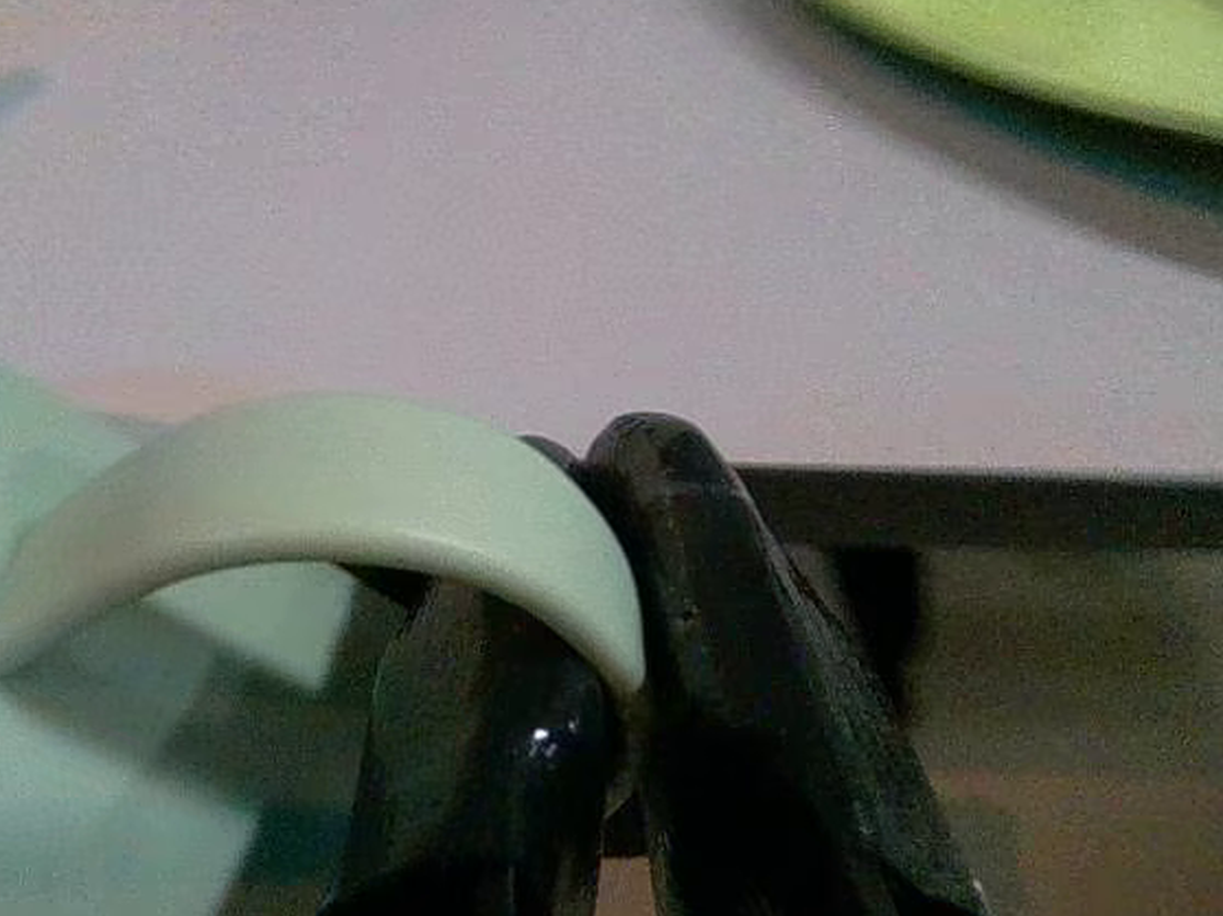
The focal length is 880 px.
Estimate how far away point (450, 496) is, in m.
0.060
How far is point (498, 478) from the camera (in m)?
0.063
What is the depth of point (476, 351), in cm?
11.8
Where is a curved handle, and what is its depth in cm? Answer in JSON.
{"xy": [307, 502], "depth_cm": 5.9}
